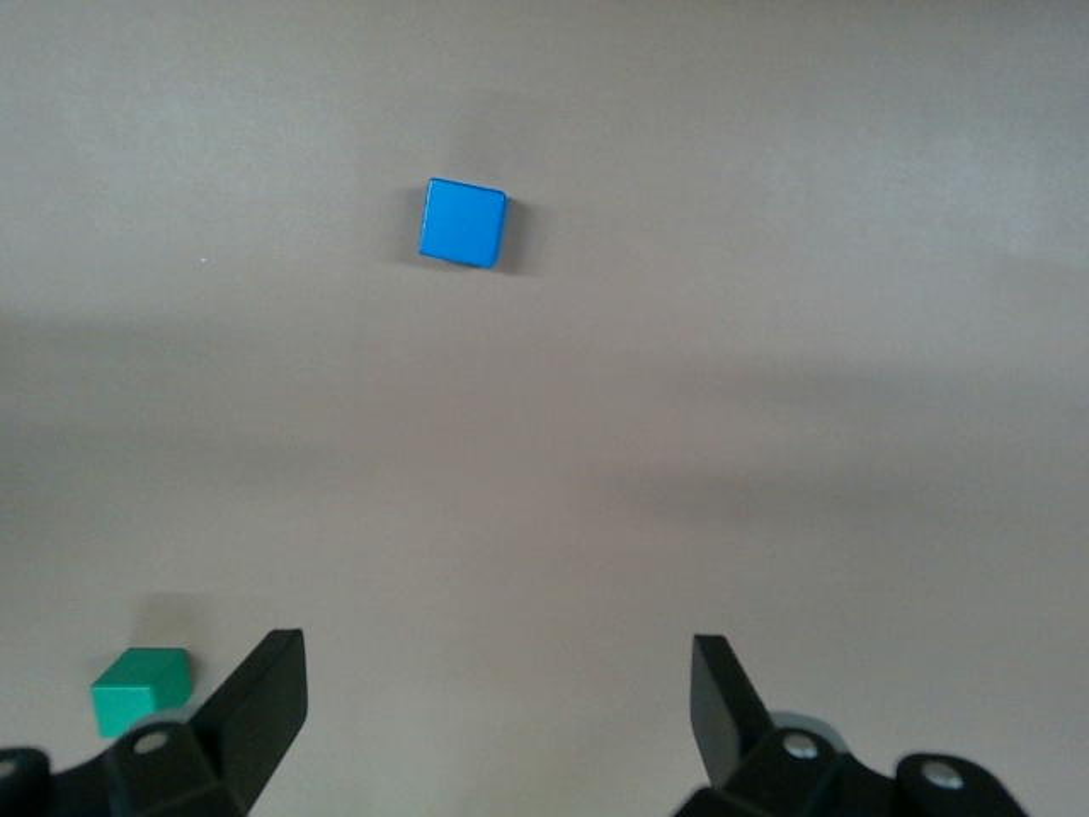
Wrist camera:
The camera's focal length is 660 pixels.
Does a 9.5 centimeters opening suffice to grasp the blue block at (463,213) across its width?

yes

Checking: how far is the blue block at (463,213) from my camera right now? No need to be exact.

42 centimeters

What distance separates the green cube from the camera? No need to be exact.

52 centimeters

